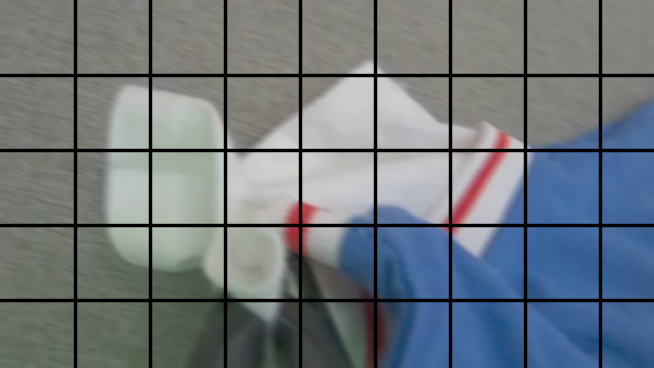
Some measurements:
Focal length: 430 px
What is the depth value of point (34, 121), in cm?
11.1cm
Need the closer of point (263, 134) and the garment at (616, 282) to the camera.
point (263, 134)
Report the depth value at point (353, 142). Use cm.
14.3cm
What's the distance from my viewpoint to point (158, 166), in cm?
10.5cm
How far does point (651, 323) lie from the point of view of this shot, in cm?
15.6cm
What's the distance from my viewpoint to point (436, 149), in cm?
15.1cm
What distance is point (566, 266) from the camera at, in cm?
15.8cm
